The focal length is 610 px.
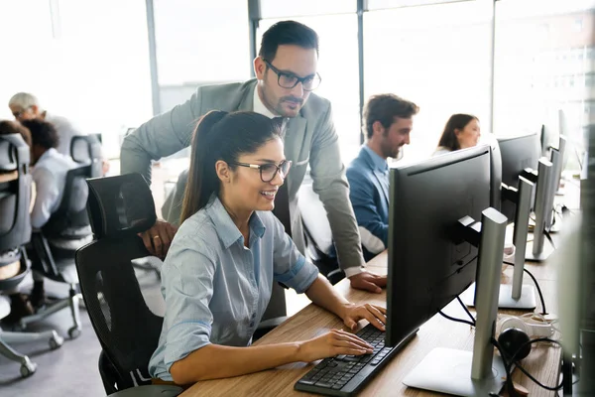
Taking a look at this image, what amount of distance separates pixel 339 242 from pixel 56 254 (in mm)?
2096

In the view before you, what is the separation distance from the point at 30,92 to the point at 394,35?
9.58 ft

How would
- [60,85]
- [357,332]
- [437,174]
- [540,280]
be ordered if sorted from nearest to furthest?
[437,174] < [357,332] < [540,280] < [60,85]

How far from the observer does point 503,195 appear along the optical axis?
173 centimetres

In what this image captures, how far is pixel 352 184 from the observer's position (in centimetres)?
259

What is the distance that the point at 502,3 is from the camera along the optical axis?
475 cm

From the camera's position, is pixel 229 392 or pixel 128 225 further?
pixel 128 225

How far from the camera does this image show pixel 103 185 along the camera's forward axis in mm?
1453

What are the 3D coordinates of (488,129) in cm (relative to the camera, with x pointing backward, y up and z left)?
(-491, 55, -153)

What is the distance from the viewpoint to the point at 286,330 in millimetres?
1435

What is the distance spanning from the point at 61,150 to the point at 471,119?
272 centimetres

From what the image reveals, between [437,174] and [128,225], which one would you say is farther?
[128,225]

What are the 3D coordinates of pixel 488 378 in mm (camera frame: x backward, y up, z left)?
(-1112, -328, -348)

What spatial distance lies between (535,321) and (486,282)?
43 cm

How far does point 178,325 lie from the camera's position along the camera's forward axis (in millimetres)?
1174

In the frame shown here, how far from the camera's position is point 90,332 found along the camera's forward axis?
11.4 feet

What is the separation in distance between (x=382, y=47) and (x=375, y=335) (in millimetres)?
4216

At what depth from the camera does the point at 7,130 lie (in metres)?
3.34

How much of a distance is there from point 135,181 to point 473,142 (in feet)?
7.54

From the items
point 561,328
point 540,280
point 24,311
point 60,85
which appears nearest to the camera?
point 561,328

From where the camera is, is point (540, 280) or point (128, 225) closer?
point (128, 225)

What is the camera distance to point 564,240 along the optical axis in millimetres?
289

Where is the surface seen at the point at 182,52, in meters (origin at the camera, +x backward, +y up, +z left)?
(-5.60, 1.34, 1.05)
